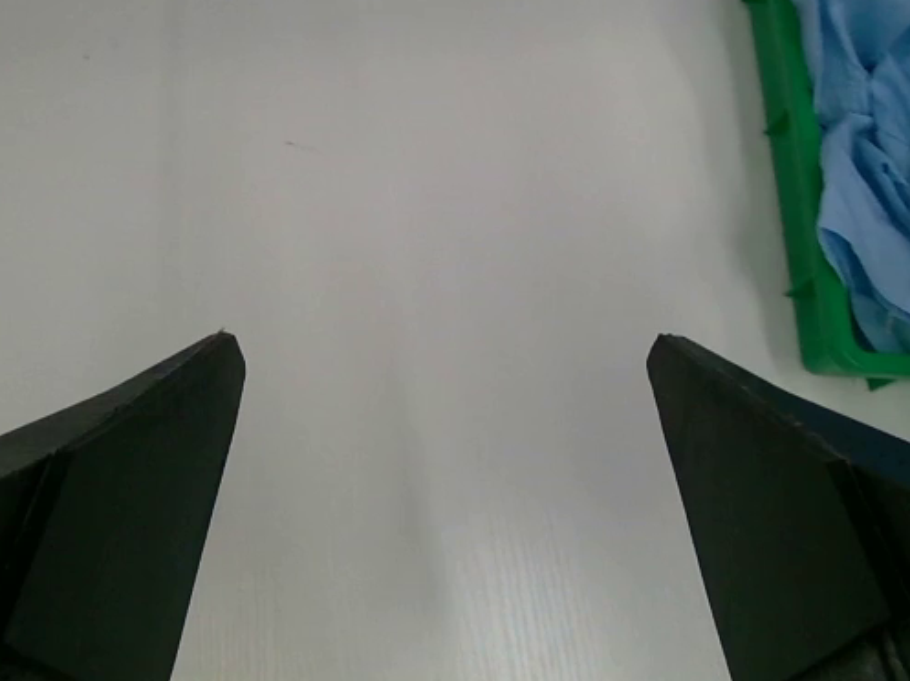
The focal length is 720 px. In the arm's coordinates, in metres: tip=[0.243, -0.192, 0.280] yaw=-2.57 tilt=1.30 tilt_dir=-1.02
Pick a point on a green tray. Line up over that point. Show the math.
Green tray: pixel (832, 345)
Spot straight below the gripper: (410, 509)
Error right in the image ≈ 0.227 m
Error up in the image ≈ 0.086 m
Image right, in the arm's axes = (cos(yaw), sin(yaw)) = (cos(-2.57), sin(-2.57)) = (-0.841, -0.541)
Image up, in the arm's axes = (-sin(yaw), cos(yaw)) = (0.541, -0.841)
Move = error right * image right + error up * image up = 0.227 * (-0.841, -0.541) + 0.086 * (0.541, -0.841) = (-0.144, -0.195) m
Target = tip + move = (0.243, -0.192) + (-0.144, -0.195) = (0.099, -0.387) m
Length of the move = sqrt((-0.144)^2 + (-0.195)^2) = 0.242 m
Lined up already (within 0.02 m)? 0.242 >= 0.02, so no
